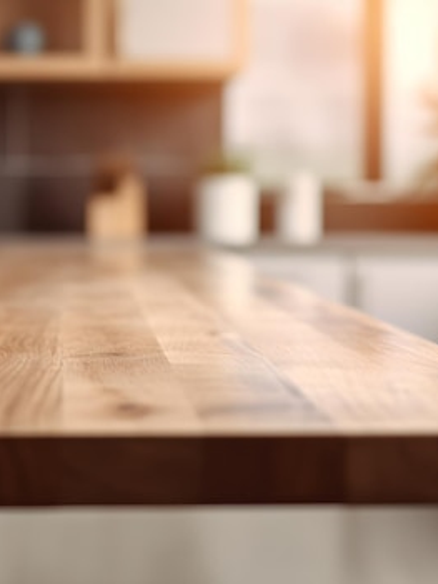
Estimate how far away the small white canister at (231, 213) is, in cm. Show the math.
Edges: (228, 172), (228, 244)
Physical span: about 24.2 cm
Span in pixels = 244 - 172 = 72 px
Focal length: about 1200 px
Depth = focal length * physical span / span in pixels = 1200 * 24.2 / 72 = 403.3 cm
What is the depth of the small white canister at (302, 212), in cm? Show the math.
Edges: (299, 171), (299, 244)
Physical span: about 24.9 cm
Span in pixels = 244 - 171 = 73 px
Depth = focal length * physical span / span in pixels = 1200 * 24.9 / 73 = 409.3 cm
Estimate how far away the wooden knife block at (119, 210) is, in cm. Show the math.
Edges: (126, 172), (125, 240)
Physical span: about 23.5 cm
Span in pixels = sqrt((126 - 125)^2 + (240 - 172)^2) = 68 px
Depth = focal length * physical span / span in pixels = 1200 * 23.5 / 68 = 414.7 cm
